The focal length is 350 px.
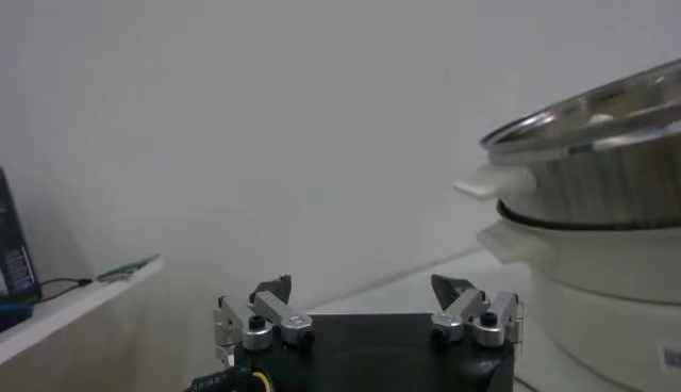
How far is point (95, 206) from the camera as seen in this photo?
698 mm

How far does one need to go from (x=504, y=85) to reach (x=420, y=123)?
0.509ft

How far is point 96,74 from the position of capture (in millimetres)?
657

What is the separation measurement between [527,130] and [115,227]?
0.75 metres

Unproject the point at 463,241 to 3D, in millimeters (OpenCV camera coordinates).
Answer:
(224, 78, 653)

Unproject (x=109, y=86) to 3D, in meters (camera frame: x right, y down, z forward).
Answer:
(-0.447, -0.214, 0.659)

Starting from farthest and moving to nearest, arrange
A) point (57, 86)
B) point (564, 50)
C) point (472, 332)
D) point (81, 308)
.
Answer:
point (57, 86)
point (564, 50)
point (81, 308)
point (472, 332)

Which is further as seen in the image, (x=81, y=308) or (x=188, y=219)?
(x=188, y=219)

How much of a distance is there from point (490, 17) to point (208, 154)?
0.56 meters

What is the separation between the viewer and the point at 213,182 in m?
0.67

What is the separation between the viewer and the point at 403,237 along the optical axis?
66.0 centimetres

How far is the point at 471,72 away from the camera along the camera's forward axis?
0.60 metres

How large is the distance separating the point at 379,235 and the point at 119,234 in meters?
0.52

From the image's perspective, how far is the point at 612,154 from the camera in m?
0.21

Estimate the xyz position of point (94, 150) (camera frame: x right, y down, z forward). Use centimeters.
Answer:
(-49.1, -9.5, 68.1)

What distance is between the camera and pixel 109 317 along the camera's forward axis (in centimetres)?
73.3

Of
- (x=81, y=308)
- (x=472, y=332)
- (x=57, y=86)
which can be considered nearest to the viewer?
(x=472, y=332)

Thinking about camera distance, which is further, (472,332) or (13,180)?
(13,180)

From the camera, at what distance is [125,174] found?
683mm

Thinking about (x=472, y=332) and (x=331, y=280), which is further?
(x=331, y=280)

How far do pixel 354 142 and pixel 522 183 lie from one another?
39.6 centimetres

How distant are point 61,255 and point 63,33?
1.431ft

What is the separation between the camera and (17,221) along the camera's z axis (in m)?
0.64
